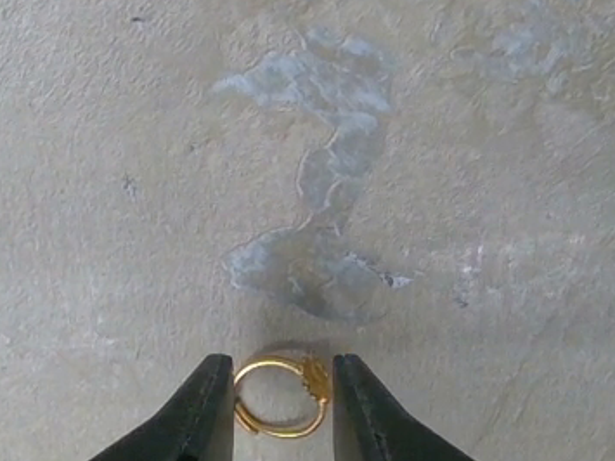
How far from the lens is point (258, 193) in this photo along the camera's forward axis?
0.15 m

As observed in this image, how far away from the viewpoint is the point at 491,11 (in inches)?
5.51

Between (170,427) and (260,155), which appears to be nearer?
(170,427)

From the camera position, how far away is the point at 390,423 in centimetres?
10.3

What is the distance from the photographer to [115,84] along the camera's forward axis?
0.476 ft

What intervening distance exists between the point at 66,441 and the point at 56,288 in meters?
0.04

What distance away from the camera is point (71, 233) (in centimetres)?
15.5

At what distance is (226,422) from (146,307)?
4.2 cm

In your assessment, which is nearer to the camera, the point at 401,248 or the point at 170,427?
the point at 170,427

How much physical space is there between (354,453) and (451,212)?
0.06 m

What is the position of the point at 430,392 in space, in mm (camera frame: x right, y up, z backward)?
(27, -36, -166)

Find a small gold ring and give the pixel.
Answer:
(278,434)

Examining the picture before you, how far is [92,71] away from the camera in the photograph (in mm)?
144

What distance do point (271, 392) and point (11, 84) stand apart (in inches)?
3.28

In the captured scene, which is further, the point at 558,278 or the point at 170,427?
the point at 558,278

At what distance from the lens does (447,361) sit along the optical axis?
0.535 feet

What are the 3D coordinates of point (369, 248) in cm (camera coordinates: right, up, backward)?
(1.3, -0.4, -15.5)

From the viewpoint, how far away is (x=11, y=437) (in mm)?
171
